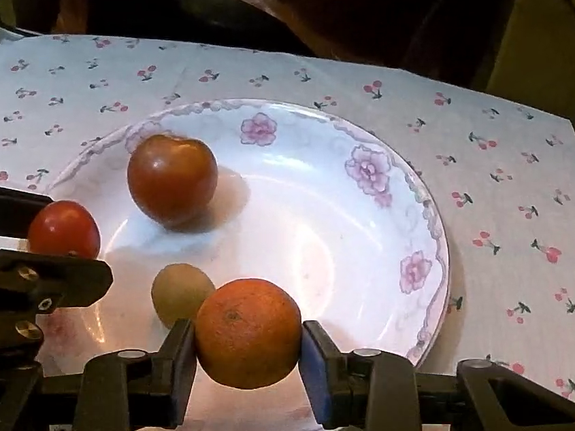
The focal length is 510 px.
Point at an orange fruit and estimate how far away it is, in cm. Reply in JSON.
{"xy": [247, 324], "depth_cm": 13.9}
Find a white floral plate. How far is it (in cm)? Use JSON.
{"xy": [319, 211], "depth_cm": 24.1}
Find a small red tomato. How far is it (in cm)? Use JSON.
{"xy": [62, 229], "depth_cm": 17.2}
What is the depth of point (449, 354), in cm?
19.6
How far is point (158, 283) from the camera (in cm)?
19.6
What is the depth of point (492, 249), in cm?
23.2
